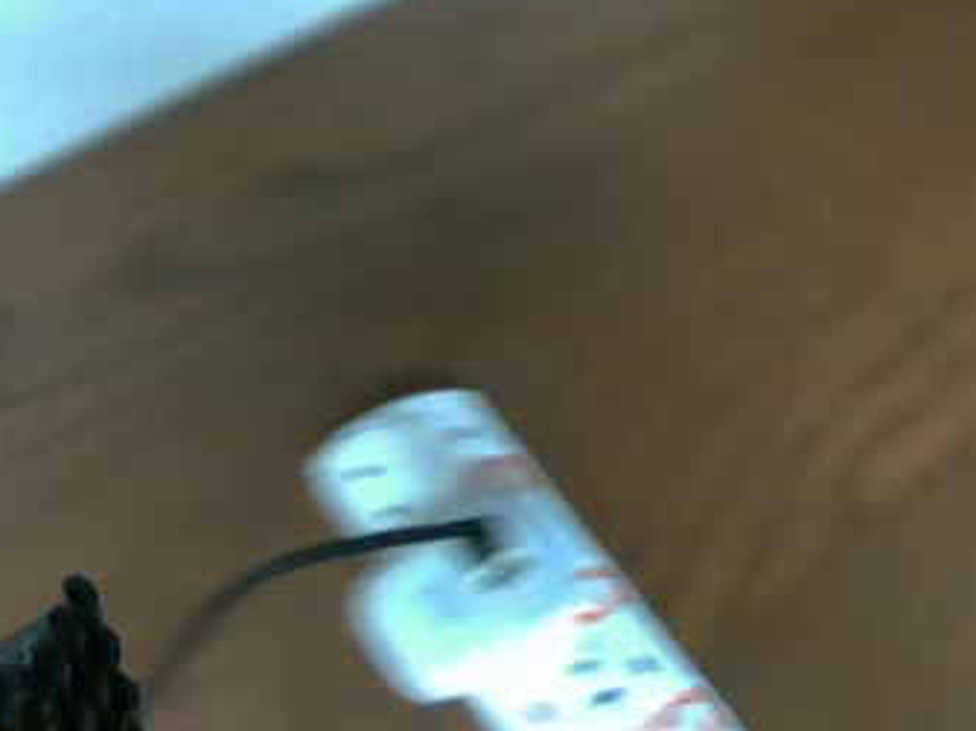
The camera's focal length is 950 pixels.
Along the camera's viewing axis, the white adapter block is 0.308 m out.
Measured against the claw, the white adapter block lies left.
